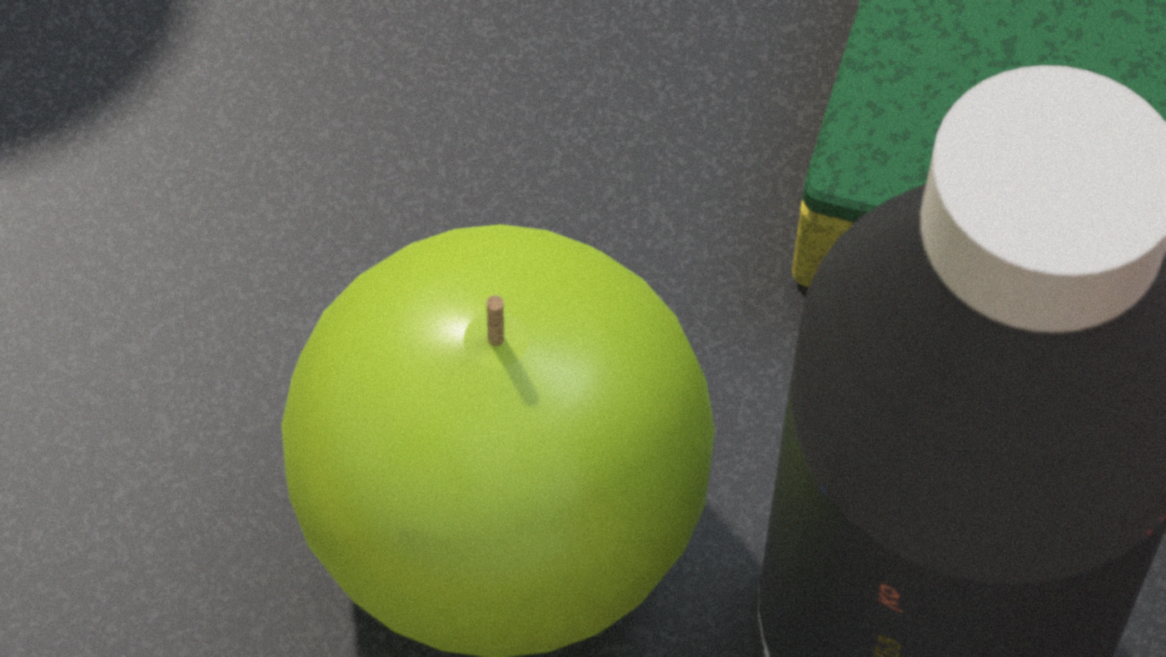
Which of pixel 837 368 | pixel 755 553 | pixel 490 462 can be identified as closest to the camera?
pixel 837 368

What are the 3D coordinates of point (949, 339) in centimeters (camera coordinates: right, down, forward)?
(4.5, 0.1, 34.9)

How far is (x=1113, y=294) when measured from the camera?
33.7cm

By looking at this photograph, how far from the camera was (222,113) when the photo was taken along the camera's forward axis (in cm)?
51.0

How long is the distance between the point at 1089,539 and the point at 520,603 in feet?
0.304

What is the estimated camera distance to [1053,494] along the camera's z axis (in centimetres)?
35.7

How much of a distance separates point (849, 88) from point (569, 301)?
8.3 centimetres

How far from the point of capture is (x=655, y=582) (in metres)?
0.432

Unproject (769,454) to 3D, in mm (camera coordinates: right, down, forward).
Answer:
(31, 21, 475)

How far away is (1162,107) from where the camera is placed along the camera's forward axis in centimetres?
47.6

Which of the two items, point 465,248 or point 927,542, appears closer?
point 927,542

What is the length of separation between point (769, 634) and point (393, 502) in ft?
0.209

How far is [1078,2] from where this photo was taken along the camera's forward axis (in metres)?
0.487

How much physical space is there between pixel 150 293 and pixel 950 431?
0.183 metres

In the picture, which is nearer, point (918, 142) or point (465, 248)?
point (465, 248)

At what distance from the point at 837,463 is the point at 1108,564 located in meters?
0.039

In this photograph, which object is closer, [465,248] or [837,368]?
[837,368]

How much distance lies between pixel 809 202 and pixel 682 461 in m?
0.065

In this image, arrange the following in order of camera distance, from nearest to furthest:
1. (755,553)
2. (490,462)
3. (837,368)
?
(837,368)
(490,462)
(755,553)

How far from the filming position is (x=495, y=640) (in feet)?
1.395

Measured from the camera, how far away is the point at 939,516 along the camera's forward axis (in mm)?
361

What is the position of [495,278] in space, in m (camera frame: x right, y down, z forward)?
(-0.013, -0.007, 0.422)

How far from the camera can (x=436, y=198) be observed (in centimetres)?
50.1
